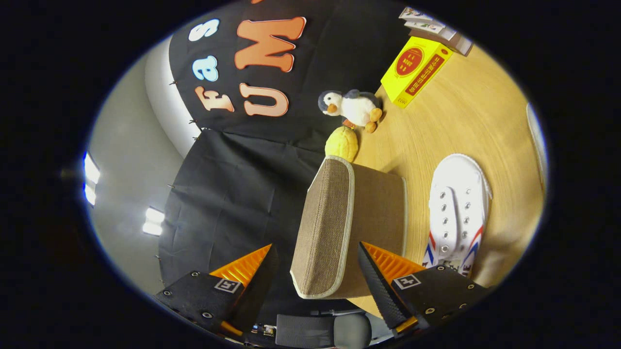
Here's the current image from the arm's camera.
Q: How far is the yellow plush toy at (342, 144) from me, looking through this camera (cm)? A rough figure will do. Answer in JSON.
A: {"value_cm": 57}
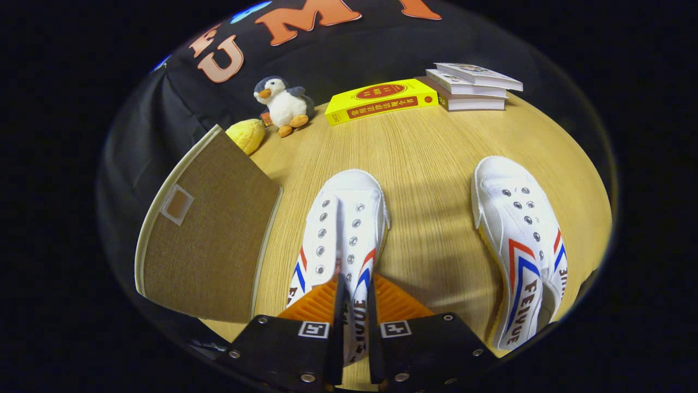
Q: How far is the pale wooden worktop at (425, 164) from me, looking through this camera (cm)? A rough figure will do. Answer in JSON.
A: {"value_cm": 22}
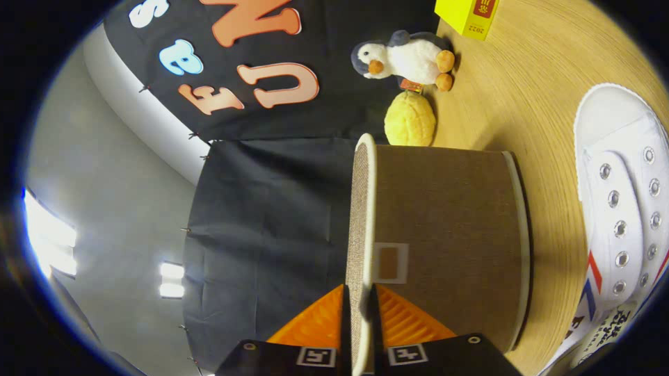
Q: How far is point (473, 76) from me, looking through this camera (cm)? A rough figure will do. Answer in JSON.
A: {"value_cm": 30}
